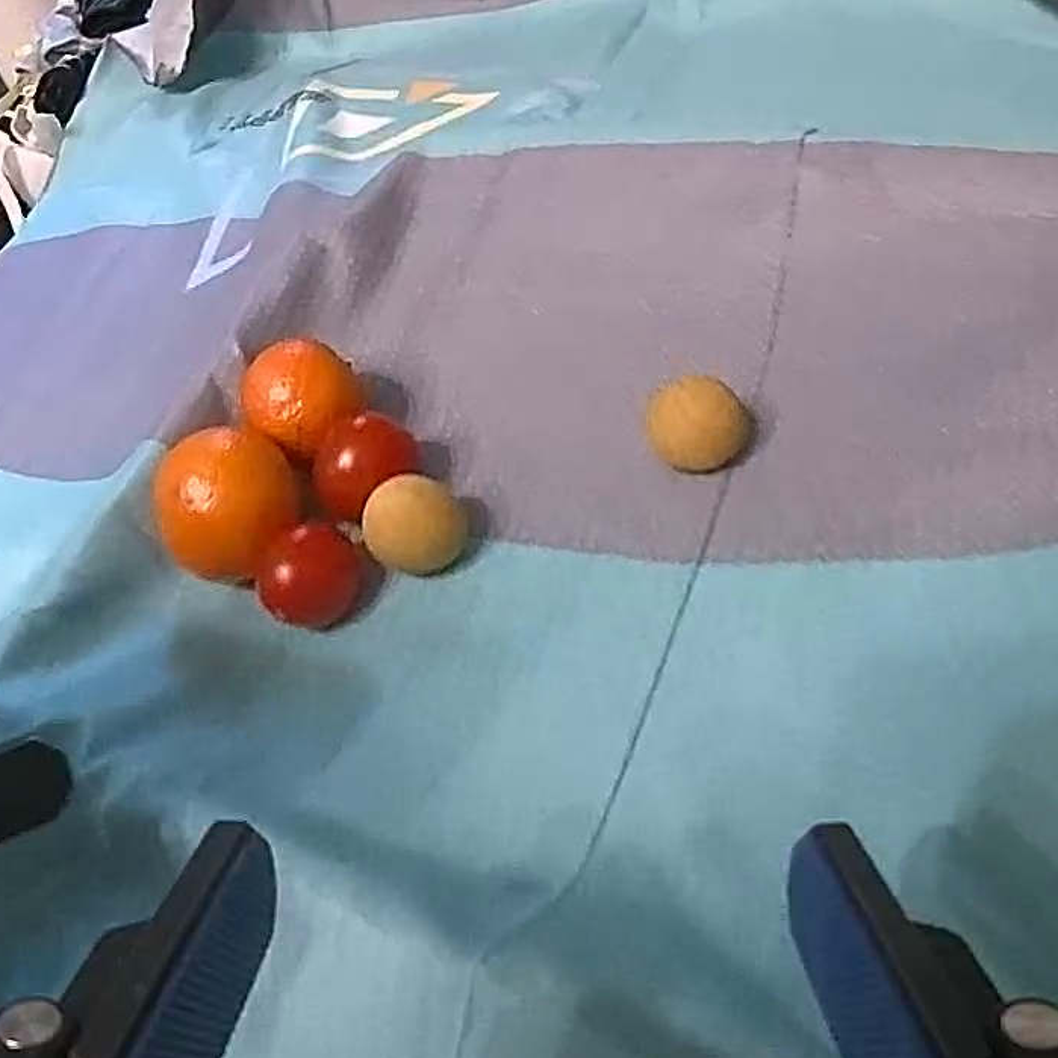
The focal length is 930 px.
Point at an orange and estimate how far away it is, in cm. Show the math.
Location: (221, 491)
Edge pixels: (172, 556), (272, 442)
Size in the image = sqrt((272 - 172)**2 + (556 - 442)**2) = 152 px
Actual size ~ 4.3 cm
Distance = focal length * actual size / size in the image = 930 * 4.3 / 152 = 26.3 cm
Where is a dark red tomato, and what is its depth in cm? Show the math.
Location: (365, 448)
Edge pixels: (318, 497), (401, 426)
Size in the image = sqrt((401 - 318)**2 + (497 - 426)**2) = 109 px
Actual size ~ 3.1 cm
Distance = focal length * actual size / size in the image = 930 * 3.1 / 109 = 26.4 cm
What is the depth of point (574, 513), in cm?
25.1
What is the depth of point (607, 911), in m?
0.180
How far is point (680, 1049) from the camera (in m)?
0.139
